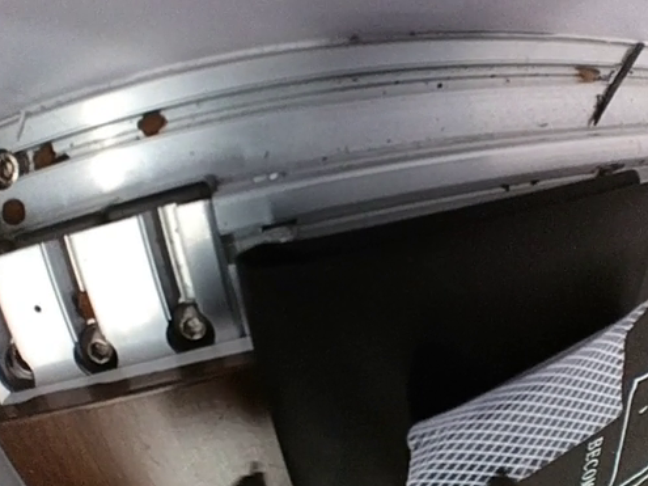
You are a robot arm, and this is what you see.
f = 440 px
So is the surface at (572, 320) further from the camera than 0.3 m, would you say?
=> No
how far away is the surface at (265, 58) from the camera in this shot
A rough figure will do.
=> Looks like 0.14 m.
Is the camera closer to the surface at (409, 442) than to the surface at (242, 176)?
=> Yes
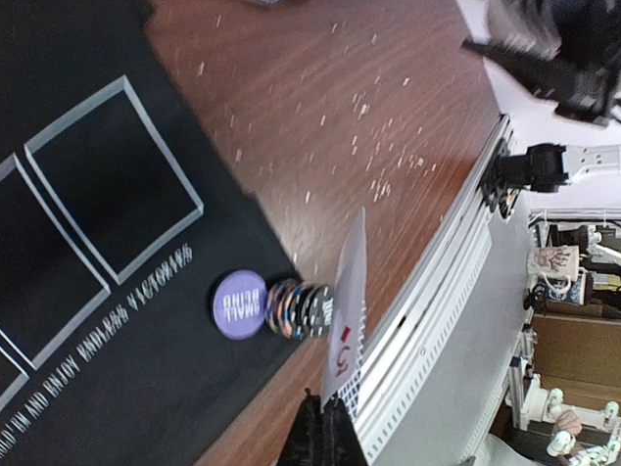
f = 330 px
So is the surface at (516, 120) further from the camera than 0.4 m, would you say?
=> Yes
how far away is the surface at (41, 231) from the camera in this shot
A rough figure will do.
=> Looks like 0.14 m.
Is the camera closer to the surface at (324, 34) than to the surface at (417, 23)?
=> Yes
